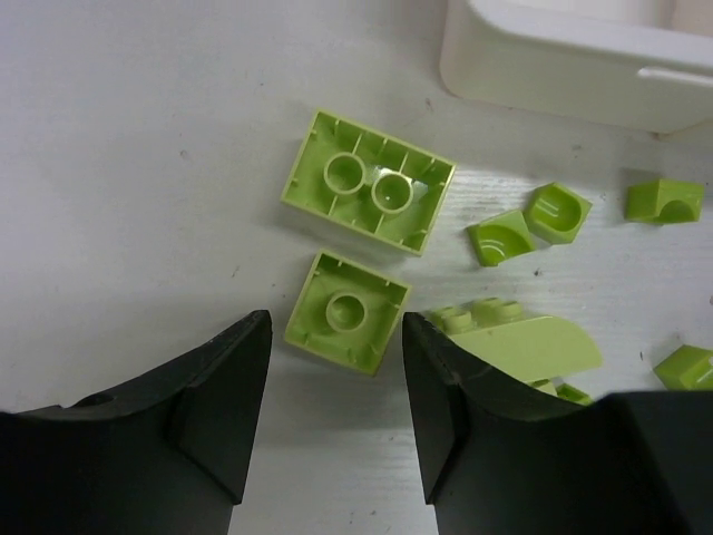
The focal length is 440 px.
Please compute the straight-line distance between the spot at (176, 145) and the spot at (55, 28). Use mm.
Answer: approximately 58 millimetres
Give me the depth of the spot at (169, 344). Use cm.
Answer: approximately 15.5 centimetres
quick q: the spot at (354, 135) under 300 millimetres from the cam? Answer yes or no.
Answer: yes
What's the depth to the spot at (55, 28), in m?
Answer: approximately 0.151 metres
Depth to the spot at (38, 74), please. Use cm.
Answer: approximately 15.1 centimetres
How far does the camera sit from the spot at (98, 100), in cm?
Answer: approximately 15.2 centimetres
